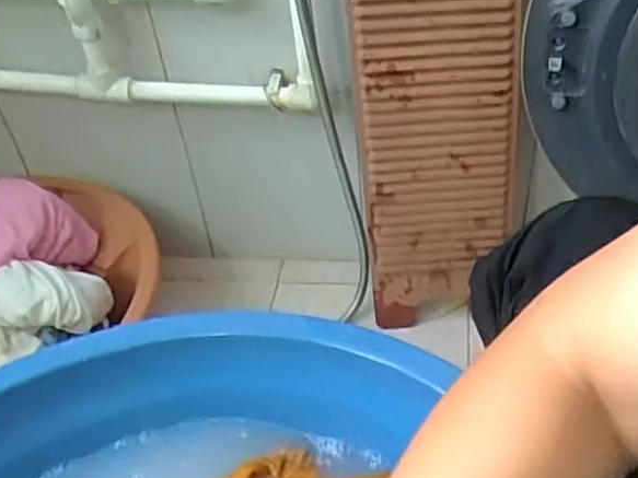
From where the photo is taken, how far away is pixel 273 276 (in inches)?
44.89

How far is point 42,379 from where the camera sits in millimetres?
482

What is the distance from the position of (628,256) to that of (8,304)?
0.749 metres

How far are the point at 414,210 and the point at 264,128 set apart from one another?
9.86 inches

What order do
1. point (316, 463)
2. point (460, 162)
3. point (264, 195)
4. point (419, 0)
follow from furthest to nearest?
point (264, 195) > point (460, 162) > point (419, 0) > point (316, 463)

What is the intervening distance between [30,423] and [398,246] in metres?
0.535

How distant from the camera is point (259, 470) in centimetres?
47.7

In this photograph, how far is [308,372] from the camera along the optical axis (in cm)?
48.4

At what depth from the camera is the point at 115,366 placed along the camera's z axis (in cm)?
48.9

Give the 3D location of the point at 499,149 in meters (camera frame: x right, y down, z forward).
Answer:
(0.230, -0.112, 0.850)

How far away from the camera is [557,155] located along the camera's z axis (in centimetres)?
70.0

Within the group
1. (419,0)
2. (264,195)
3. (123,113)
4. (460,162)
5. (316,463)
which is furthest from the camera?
(264,195)

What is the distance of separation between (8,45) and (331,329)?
2.482 ft

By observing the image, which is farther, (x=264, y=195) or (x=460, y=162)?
(x=264, y=195)

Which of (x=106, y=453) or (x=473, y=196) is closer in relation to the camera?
(x=106, y=453)

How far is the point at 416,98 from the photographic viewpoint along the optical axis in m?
0.816

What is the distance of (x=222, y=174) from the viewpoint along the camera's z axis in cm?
108.5

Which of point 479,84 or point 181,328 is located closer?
point 181,328

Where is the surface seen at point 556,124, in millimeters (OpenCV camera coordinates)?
(241, -115, 672)

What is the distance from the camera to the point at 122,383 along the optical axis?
19.41 inches

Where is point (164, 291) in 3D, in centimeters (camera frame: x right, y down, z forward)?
(-23.2, 8.5, 114.0)

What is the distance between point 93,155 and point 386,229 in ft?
1.487

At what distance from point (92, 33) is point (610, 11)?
616 mm
